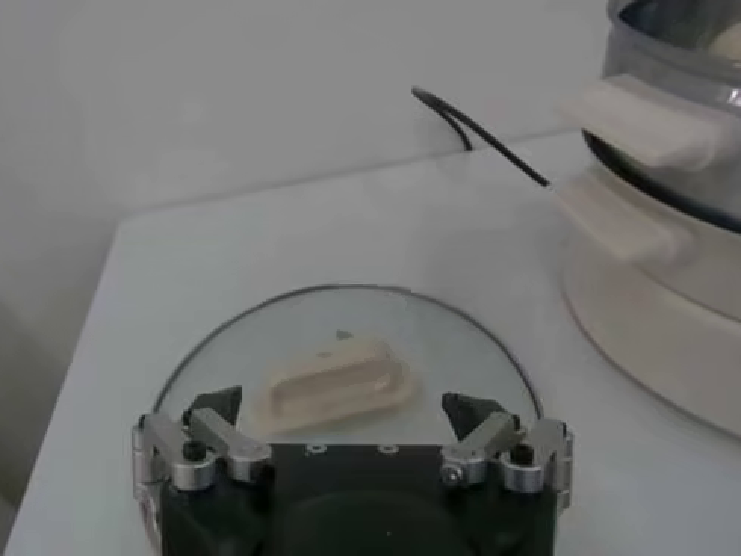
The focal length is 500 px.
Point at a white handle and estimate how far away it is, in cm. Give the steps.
Position in the image: (672, 133)
Endpoints: (576, 96), (727, 155)
Size in pixels = √((727 - 576)² + (155 - 96)²) = 162 px
Actual size ≈ 8.1 cm
Distance from the camera = focal length · actual size / size in pixels = 500 · 8.1 / 162 = 25.0 cm
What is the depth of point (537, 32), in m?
0.559
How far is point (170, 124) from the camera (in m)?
0.560
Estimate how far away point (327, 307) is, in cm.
43.5
